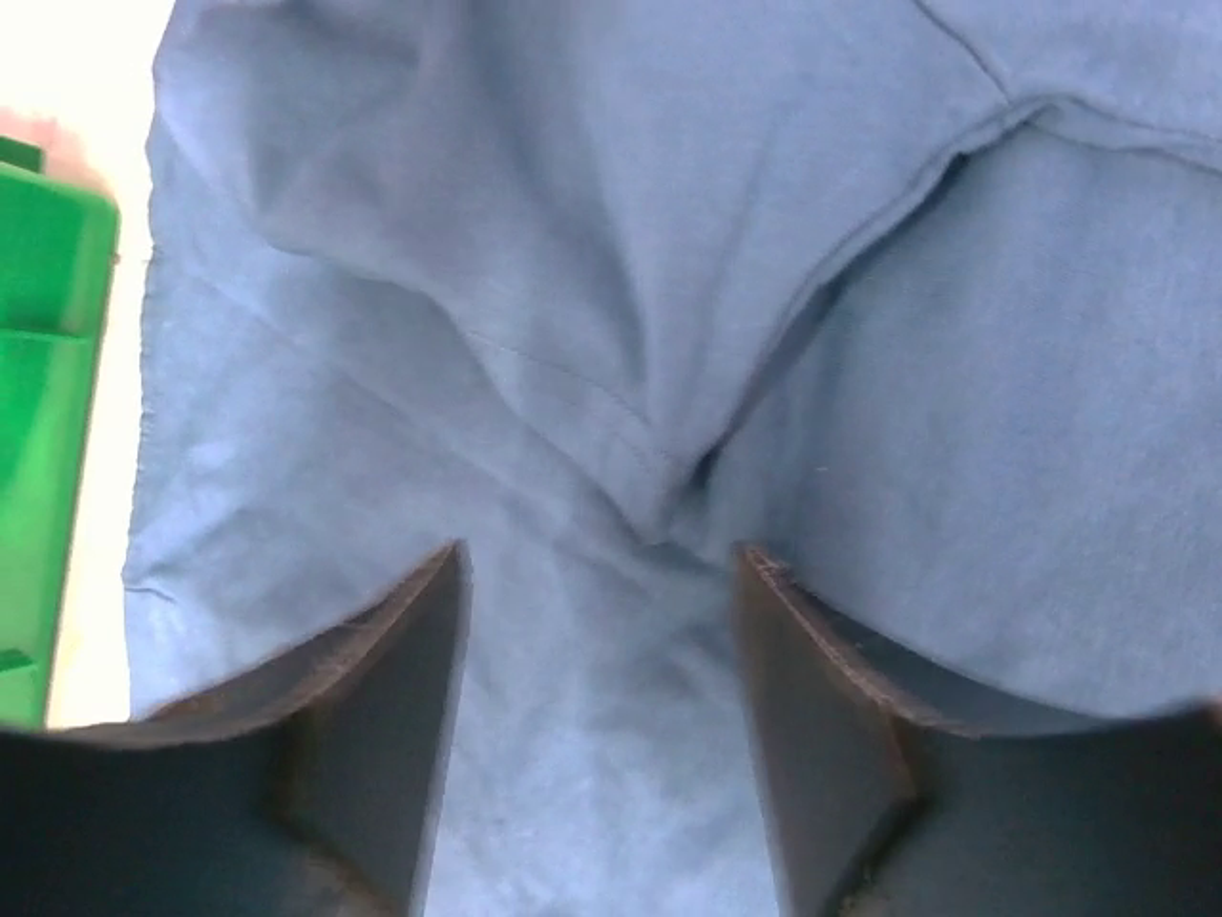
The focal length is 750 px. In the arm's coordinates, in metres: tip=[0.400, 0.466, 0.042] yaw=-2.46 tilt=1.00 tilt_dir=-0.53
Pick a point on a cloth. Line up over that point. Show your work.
Cloth: at (604, 295)
Going straight down, the gripper lands at: (644, 556)
Gap right in the image ≈ -0.004 m
Gap up in the image ≈ 0.057 m
Image right, in the arm's axes = (cos(yaw), sin(yaw)) = (cos(-2.46), sin(-2.46)) = (-0.777, -0.630)
Image up, in the arm's axes = (-sin(yaw), cos(yaw)) = (0.630, -0.777)
Move = gap right × image right + gap up × image up = -0.004 × (-0.777, -0.630) + 0.057 × (0.630, -0.777) = (0.039, -0.042) m
New position = tip + move = (0.400, 0.466) + (0.039, -0.042) = (0.439, 0.424) m
Length of the move = √(0.039² + (-0.042)²) = 0.057 m
Already lined up (within 0.02 m)? 0.057 ≥ 0.02, so no
